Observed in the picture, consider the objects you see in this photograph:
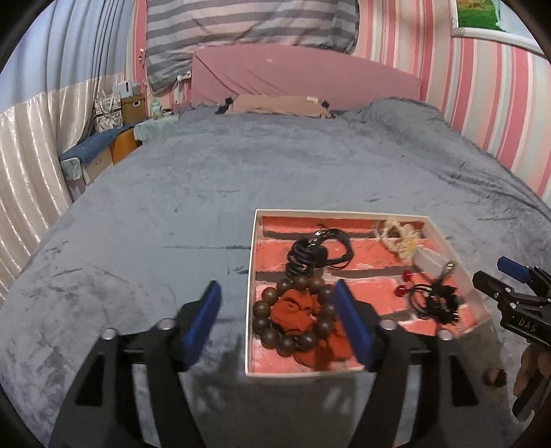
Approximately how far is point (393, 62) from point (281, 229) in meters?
2.056

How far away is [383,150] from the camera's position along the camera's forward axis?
2.556 feet

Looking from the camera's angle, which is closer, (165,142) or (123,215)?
(123,215)

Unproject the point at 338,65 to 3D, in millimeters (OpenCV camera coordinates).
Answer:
(492, -1283, 1284)

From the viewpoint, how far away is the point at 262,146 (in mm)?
664

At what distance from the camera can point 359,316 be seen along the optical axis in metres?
0.086

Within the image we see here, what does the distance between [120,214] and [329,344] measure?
431 mm

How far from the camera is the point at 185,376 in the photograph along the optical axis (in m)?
0.156

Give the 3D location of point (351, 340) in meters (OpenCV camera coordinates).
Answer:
(0.035, 0.053, 0.084)

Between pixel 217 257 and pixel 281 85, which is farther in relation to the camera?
pixel 281 85

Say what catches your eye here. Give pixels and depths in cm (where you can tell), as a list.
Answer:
- orange scrunchie [293,310]: 19.2 cm
- grey blanket [241,165]: 53.4 cm
- pink headboard [303,76]: 134.1 cm
- white-rimmed tray [250,276]: 23.1 cm
- brown wooden bead bracelet [265,324]

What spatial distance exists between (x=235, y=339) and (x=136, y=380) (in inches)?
4.86

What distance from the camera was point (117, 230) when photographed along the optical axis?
31.2 cm

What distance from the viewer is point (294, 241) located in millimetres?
322

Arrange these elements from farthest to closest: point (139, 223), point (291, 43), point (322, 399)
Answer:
point (291, 43), point (139, 223), point (322, 399)

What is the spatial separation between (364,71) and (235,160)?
1.554 meters

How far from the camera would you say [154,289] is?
23.2cm

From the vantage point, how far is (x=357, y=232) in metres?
0.346
